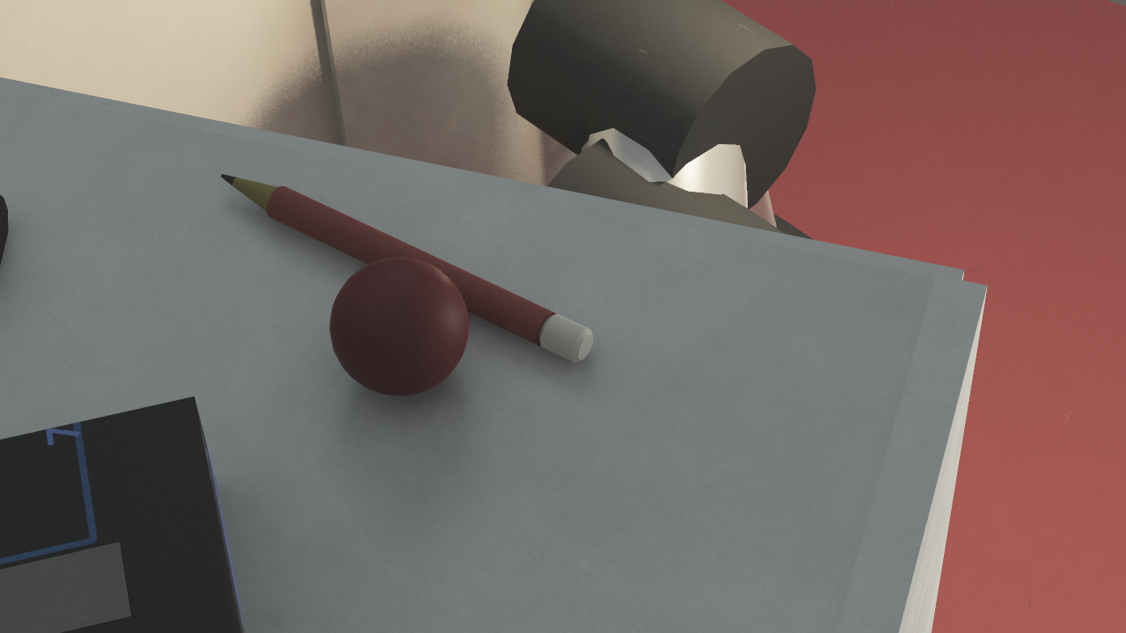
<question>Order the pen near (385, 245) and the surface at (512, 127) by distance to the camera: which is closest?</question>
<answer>pen near (385, 245)</answer>
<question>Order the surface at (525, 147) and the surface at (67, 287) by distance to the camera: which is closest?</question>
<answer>surface at (67, 287)</answer>
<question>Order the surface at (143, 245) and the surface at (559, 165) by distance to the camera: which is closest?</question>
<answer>surface at (143, 245)</answer>
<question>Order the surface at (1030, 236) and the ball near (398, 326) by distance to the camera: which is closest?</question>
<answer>ball near (398, 326)</answer>
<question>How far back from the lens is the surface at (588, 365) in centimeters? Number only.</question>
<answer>43.9</answer>
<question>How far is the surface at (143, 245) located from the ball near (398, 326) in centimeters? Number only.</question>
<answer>8.0</answer>
